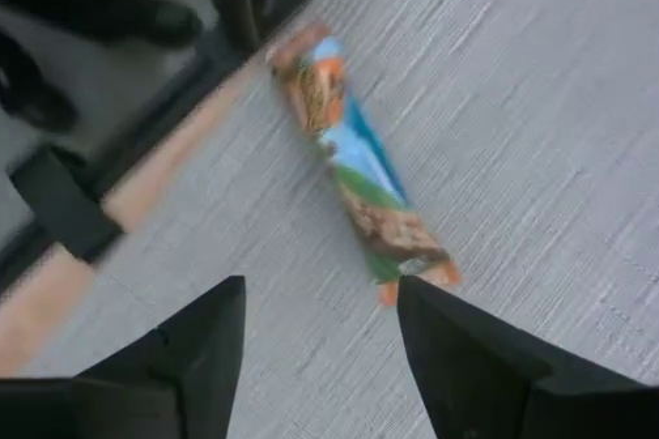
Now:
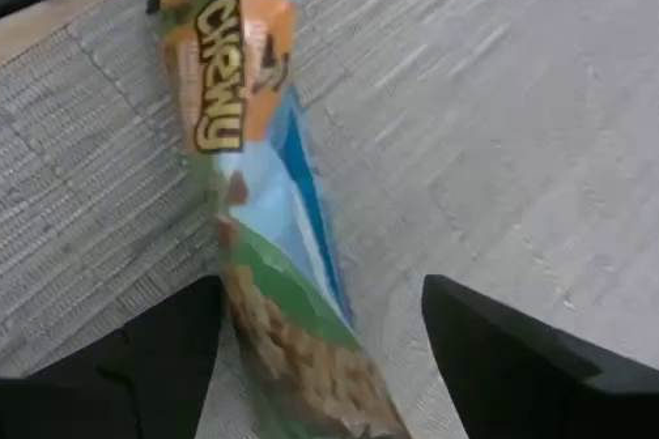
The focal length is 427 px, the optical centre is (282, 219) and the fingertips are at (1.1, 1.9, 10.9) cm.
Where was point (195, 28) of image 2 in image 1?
[296, 81]
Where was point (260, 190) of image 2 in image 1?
[342, 145]
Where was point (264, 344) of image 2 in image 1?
[359, 216]
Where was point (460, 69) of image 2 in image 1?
[458, 45]
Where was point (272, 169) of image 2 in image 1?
[348, 135]
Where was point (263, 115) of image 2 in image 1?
[337, 111]
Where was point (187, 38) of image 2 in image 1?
[293, 87]
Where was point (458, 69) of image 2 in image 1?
[457, 46]
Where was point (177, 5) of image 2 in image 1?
[285, 71]
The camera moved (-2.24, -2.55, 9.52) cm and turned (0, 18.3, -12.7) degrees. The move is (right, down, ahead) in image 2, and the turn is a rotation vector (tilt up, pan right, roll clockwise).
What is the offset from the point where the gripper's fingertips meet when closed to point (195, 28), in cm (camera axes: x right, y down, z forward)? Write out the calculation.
In image 1: (296, 81)
Lens distortion: small
Corrected for the turn = (296, 81) rotated by (0, -18.3, 12.7) degrees = (189, 68)
Shift in y = 68 − 28 = 40 px
Pixels from centre = 68 − 219 = -151 px
Depth = (focal length × move down − pixels from centre × move ahead) ÷ shift = (427 × (-2.55) − (-151) × 9.52) ÷ 40 = (-1088.85 − (-1437.52)) ÷ 40 = 348.67 ÷ 40 = 8.7 cm
Right of the camera = (x − centre x) × depth ÷ focal length = (195 − 282) × 8.7 ÷ 427 = -1.8 cm
Down from the camera = (y − centre y) × depth ÷ focal length = (28 − 219) × 8.7 ÷ 427 = -3.9 cm
Offset = (right, down, depth) − fingertips = (-1.8, -3.9, 8.7) − (1.1, 1.9, 10.9) = (-2.9, -5.8, -2.2) cm
Between the fingers? no
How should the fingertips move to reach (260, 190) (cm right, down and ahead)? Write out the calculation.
In image 1: (342, 145)
Lens distortion: small
Corrected for the turn = (342, 145) rotated by (0, -18.3, 12.7) degrees = (221, 145)
Shift in y = 145 − 190 = -45 px
Pixels from centre = 145 − 219 = -74 px
Depth = (focal length × move down − pixels from centre × move ahead) ÷ shift = (427 × (-2.55) − (-74) × 9.52) ÷ (-45) = (-1088.85 − (-704.48)) ÷ (-45) = -384.37 ÷ (-45) = 8.5 cm
Right of the camera = (x − centre x) × depth ÷ focal length = (260 − 282) × 8.5 ÷ 427 = -0.4 cm
Down from the camera = (y − centre y) × depth ÷ focal length = (190 − 219) × 8.5 ÷ 427 = -0.6 cm
Offset = (right, down, depth) − fingertips = (-0.4, -0.6, 8.5) − (1.1, 1.9, 10.9) = (-1.5, -2.5, -2.4) cm
Between the fingers? no
